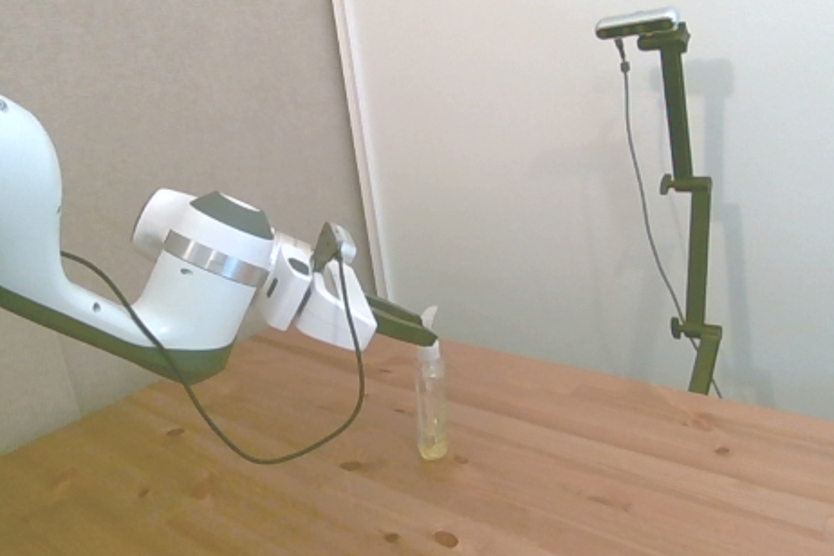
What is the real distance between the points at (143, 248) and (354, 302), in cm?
22.5
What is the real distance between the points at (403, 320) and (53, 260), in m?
0.396
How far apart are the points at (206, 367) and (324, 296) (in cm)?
13.2
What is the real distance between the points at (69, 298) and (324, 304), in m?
0.241
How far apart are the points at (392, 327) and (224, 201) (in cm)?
25.5
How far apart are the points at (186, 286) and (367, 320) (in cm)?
18.6
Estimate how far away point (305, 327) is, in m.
0.721
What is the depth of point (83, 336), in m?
0.579
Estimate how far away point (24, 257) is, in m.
0.516
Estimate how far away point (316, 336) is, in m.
0.722
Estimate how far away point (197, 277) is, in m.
0.641
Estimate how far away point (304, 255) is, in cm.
76.7
